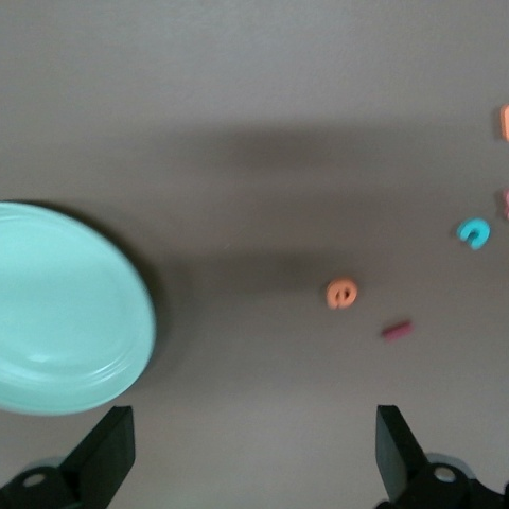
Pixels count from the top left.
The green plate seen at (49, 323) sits 0.270 meters from the gripper's fingertips.
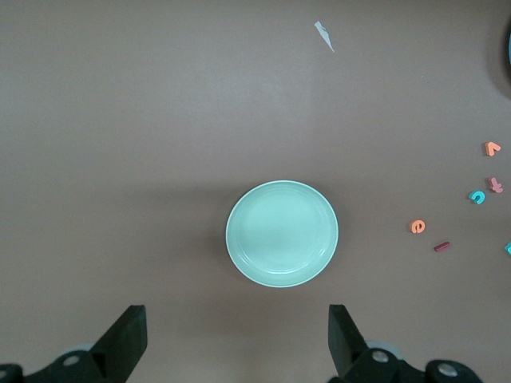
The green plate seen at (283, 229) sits 0.400 meters from the gripper's fingertips.
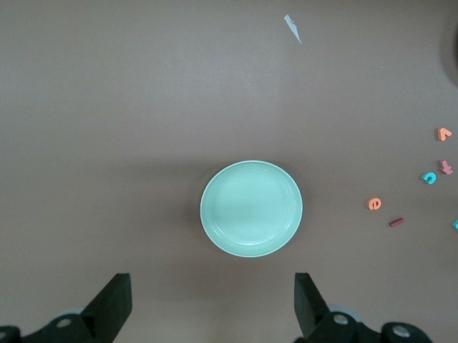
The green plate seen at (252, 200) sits 0.390 meters from the gripper's fingertips.
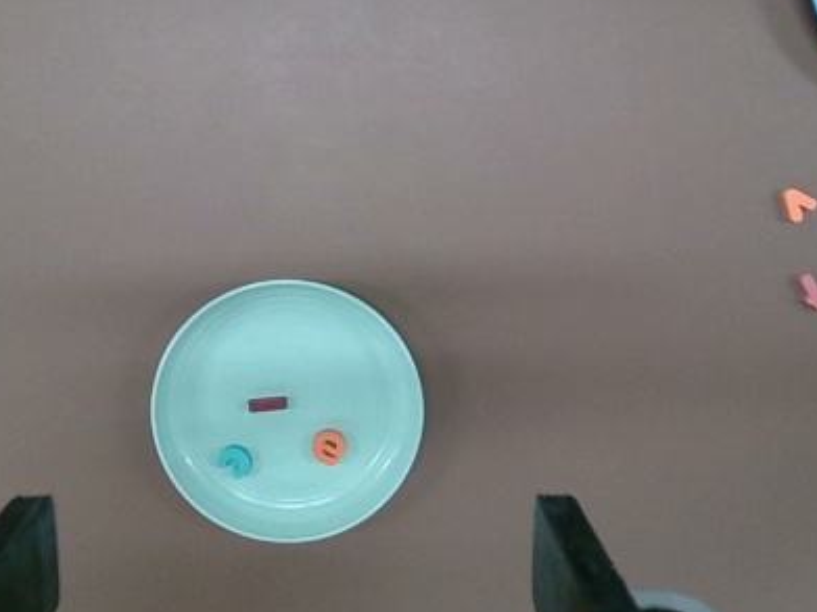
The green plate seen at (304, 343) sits 0.440 meters from the gripper's fingertips.
